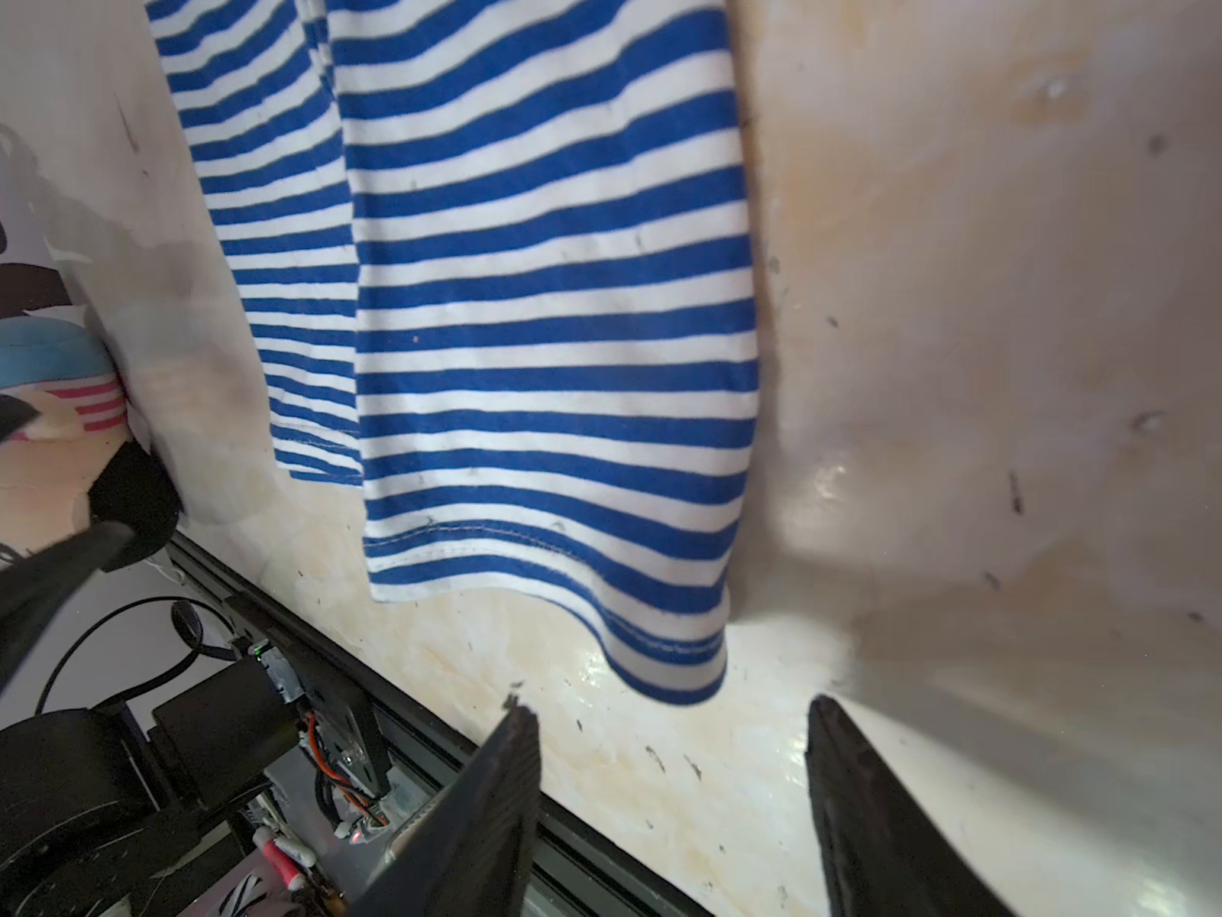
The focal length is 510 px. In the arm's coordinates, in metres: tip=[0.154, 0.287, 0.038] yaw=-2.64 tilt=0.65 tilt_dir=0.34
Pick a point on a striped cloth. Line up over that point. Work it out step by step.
Striped cloth: at (470, 170)
Where the gripper would land: (739, 639)
Gap right in the image ≈ -0.058 m
Gap up in the image ≈ 0.090 m
Image right, in the arm's axes = (cos(yaw), sin(yaw)) = (cos(-2.64), sin(-2.64)) = (-0.877, -0.481)
Image up, in the arm's axes = (-sin(yaw), cos(yaw)) = (0.481, -0.877)
Move = gap right × image right + gap up × image up = -0.058 × (-0.877, -0.481) + 0.090 × (0.481, -0.877) = (0.094, -0.051) m
Goal = tip + move = (0.154, 0.287) + (0.094, -0.051) = (0.248, 0.236) m
Distance to move = √(0.094² + (-0.051)²) = 0.107 m
Already lined up (within 0.02 m)? 0.107 ≥ 0.02, so no
